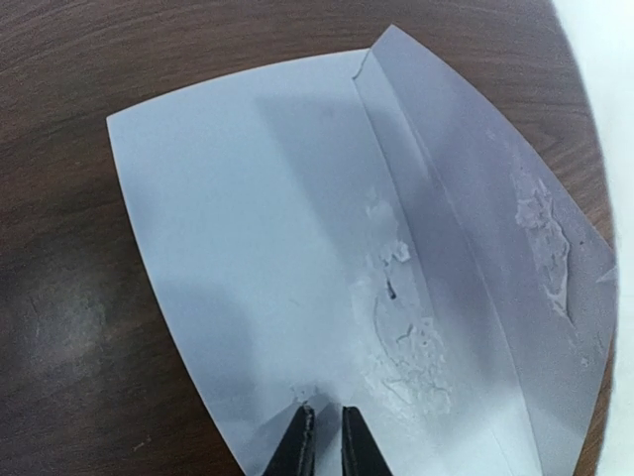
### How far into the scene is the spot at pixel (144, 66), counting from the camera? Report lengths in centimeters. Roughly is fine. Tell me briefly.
10 centimeters or so.

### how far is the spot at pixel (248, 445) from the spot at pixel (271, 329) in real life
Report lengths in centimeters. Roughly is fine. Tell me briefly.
About 4 centimeters.

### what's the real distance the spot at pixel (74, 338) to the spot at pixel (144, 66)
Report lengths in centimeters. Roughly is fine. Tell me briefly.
About 10 centimeters.

